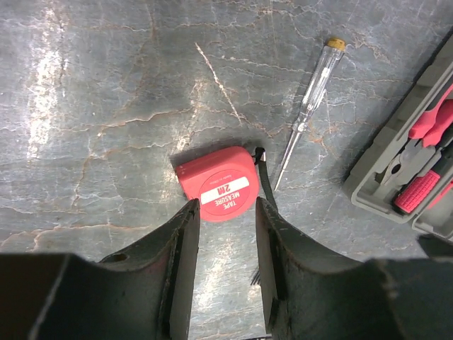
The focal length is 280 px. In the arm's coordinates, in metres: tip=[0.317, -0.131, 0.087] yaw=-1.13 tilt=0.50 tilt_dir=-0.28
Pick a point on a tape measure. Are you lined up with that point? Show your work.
Tape measure: pixel (216, 184)
Where the gripper would land: (192, 150)
Gap right in the image: about 0.013 m
Gap up in the image: about -0.023 m
Image right, in the arm's axes = (cos(yaw), sin(yaw)) = (cos(-1.13), sin(-1.13)) = (0.427, -0.904)
Image up, in the arm's axes = (-sin(yaw), cos(yaw)) = (0.904, 0.427)
Move = gap right * image right + gap up * image up = 0.013 * (0.427, -0.904) + (-0.023) * (0.904, 0.427) = (-0.015, -0.022) m
Target = tip + move = (0.317, -0.131) + (-0.015, -0.022) = (0.302, -0.153) m
Length of the move = sqrt((-0.015)^2 + (-0.022)^2) = 0.027 m
Lined up (within 0.02 m)? 0.027 >= 0.02, so no
